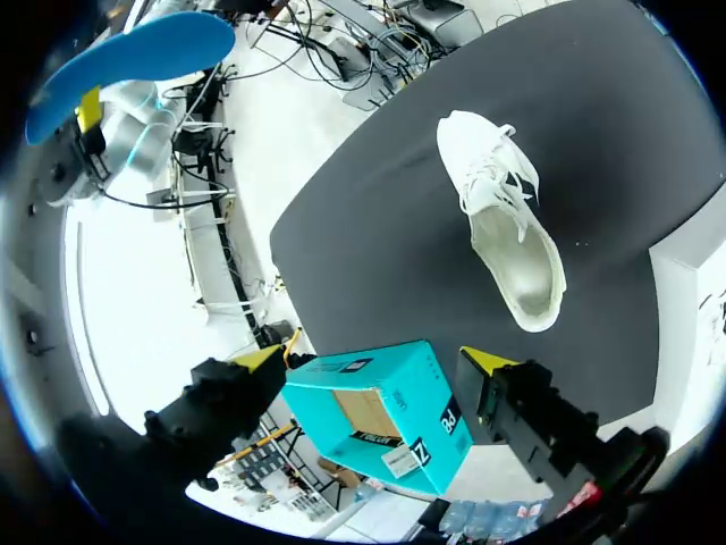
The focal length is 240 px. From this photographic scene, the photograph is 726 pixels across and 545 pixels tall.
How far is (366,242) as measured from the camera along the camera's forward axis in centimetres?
45.1

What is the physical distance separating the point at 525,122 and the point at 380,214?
0.950 ft

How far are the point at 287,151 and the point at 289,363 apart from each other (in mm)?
2033

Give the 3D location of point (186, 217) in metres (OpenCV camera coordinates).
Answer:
(-2.131, -0.580, 2.162)

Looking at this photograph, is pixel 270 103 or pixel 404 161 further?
pixel 270 103

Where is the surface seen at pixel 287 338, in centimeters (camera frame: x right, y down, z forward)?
(-81.6, 72.6, 224.1)

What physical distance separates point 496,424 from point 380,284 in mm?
395

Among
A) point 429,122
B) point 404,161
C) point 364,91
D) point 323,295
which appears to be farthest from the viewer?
point 364,91

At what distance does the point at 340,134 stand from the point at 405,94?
3.836 feet

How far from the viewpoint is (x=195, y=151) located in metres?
2.124

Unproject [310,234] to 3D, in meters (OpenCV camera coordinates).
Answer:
(-0.139, -0.077, 0.556)

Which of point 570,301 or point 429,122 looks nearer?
point 570,301

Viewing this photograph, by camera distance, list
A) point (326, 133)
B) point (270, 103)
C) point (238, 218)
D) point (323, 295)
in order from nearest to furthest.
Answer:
point (323, 295), point (326, 133), point (270, 103), point (238, 218)

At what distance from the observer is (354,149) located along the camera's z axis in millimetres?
420

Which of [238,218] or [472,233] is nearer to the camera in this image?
[472,233]

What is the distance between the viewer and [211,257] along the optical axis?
8.878ft

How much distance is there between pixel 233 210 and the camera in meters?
2.683

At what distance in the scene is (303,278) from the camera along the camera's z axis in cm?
61.4

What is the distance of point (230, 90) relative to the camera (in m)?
2.379

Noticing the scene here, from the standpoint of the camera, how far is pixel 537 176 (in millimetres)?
237

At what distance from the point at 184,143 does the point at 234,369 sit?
10.772ft

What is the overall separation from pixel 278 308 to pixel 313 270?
1.998 metres

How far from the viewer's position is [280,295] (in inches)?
89.00
